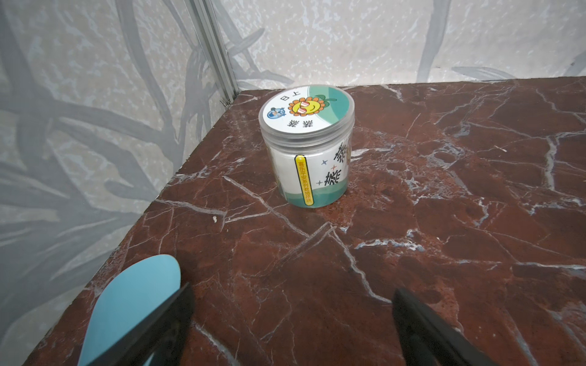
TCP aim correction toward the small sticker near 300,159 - Right 0.3 inches and up 1.1 inches
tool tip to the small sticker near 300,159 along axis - 3.9 inches
